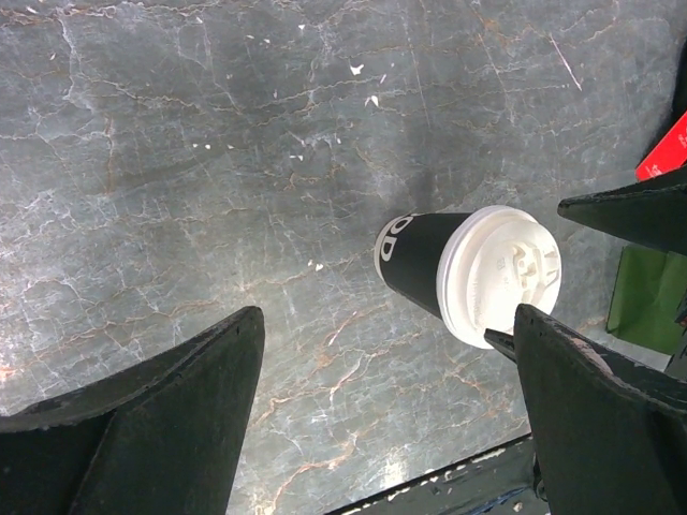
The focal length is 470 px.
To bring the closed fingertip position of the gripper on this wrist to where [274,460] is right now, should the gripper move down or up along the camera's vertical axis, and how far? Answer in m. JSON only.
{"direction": "down", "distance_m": 0.134}

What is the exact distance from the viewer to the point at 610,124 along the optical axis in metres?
0.471

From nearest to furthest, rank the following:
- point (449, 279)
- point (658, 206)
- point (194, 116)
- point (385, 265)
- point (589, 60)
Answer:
point (658, 206), point (449, 279), point (194, 116), point (385, 265), point (589, 60)

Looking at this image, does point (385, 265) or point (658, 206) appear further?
point (385, 265)

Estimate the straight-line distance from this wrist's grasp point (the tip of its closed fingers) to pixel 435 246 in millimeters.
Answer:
143

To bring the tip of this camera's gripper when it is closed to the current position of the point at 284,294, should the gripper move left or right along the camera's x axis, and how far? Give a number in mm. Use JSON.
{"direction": "left", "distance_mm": 55}

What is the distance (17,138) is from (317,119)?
0.167 metres

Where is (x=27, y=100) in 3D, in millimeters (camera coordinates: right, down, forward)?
(-160, -80, 254)

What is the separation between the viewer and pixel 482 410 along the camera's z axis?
45.1cm

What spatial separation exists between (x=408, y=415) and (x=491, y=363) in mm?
102

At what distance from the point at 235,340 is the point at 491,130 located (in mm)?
341

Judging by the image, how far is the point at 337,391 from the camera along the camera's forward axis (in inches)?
14.54

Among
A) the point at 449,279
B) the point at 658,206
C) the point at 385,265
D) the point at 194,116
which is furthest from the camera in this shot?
the point at 385,265

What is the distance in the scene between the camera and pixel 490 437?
464 millimetres

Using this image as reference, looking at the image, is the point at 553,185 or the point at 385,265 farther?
the point at 553,185

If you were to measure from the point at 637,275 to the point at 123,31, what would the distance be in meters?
0.535

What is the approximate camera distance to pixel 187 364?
0.101 metres

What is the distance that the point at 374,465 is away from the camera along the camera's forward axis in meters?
0.399

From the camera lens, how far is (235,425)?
4.94 inches

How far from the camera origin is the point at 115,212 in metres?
0.280

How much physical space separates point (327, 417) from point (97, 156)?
0.242 m

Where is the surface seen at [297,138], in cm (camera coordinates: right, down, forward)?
(-3.0, -8.0, 32.0)

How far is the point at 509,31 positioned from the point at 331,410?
35.2 centimetres

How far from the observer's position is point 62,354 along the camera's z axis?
11.04 inches

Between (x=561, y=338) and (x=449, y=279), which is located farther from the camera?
(x=449, y=279)

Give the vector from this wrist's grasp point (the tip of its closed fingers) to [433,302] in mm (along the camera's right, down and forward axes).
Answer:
(41, 8, 131)

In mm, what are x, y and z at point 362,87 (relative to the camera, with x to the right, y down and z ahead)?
(14, -123, 335)
